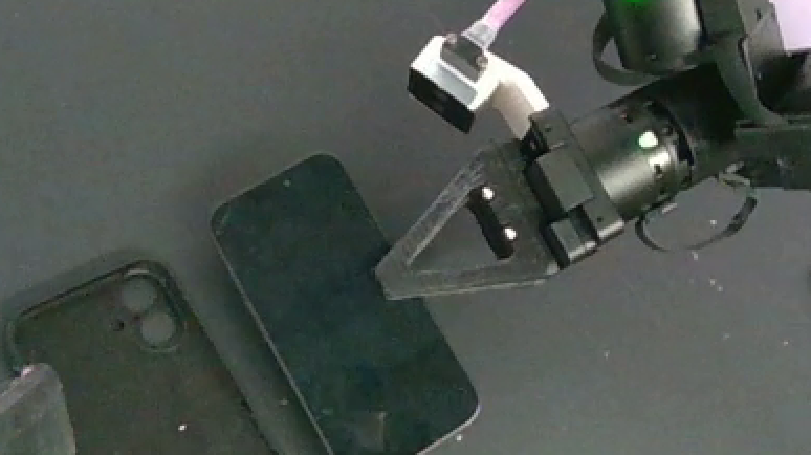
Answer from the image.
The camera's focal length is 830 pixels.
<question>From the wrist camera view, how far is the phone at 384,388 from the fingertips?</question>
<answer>Approx. 30.2 cm.</answer>
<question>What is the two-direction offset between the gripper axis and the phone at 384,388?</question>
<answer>Left by 3.2 cm / down by 19.9 cm.</answer>
